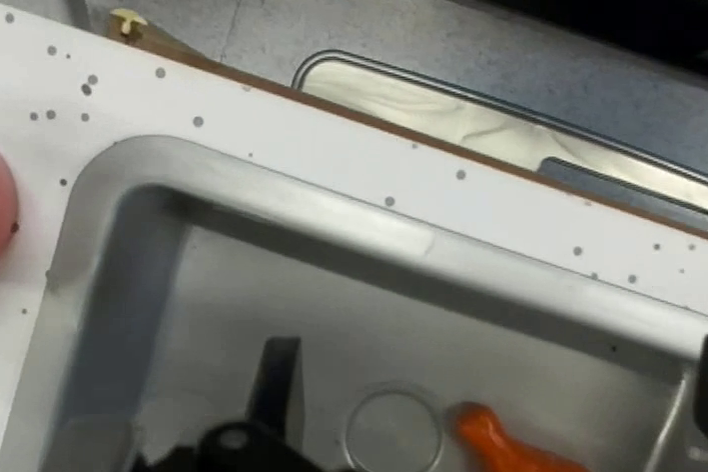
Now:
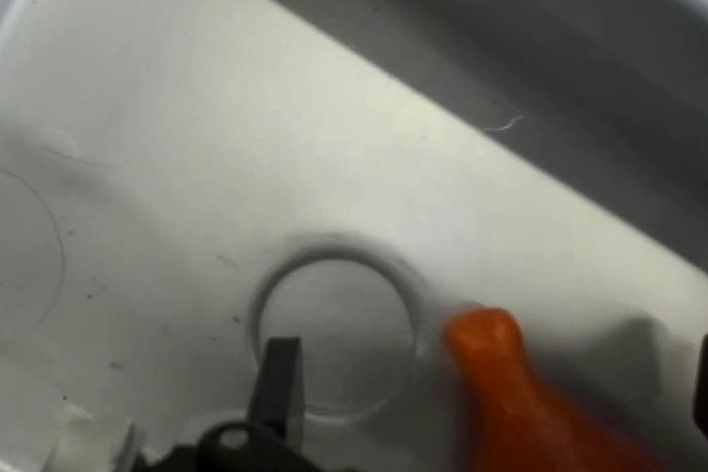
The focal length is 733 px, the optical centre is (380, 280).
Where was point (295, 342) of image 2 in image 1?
on the gripper
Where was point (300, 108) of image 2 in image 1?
[341, 319]
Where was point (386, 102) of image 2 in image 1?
[390, 305]
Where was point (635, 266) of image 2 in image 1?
[555, 365]
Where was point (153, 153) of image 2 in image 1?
hidden
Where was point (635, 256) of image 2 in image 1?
[553, 359]
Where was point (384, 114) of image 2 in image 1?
[390, 312]
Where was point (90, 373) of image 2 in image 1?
out of view
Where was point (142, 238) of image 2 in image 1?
hidden
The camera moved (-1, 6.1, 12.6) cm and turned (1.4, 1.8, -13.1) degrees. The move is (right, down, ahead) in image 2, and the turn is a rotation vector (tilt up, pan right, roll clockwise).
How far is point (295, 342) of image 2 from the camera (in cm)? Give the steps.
Same point in image 1: it moves with the camera, so can't triangulate
Depth by eye ~ 14.9 cm
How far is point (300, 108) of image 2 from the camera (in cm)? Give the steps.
Same point in image 1: (341, 319)
Lens distortion: small
Corrected for the turn = (341, 319) rotated by (-1.4, -1.8, 13.1) degrees = (308, 324)
Disparity in y = 324 - 108 = 216 px
Pixels from centre = 324 - 280 = 44 px
Depth = (focal length * move down - pixels from centre * move ahead) / disparity = (733 * 6.1 - 44 * 12.6) / 216 = (4471.3 - 554.4) / 216 = 3916.9 / 216 = 18.1 cm
